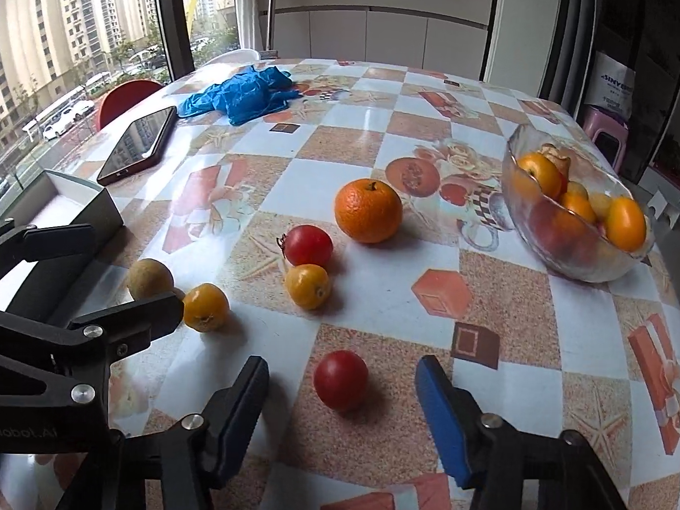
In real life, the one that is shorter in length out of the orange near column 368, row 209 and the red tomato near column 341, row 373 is the red tomato.
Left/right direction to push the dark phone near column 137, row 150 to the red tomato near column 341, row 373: right.
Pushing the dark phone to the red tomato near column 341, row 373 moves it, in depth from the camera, closer
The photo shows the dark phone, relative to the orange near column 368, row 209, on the left.
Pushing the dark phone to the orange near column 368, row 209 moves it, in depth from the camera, closer
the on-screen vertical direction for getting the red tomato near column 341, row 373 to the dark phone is up
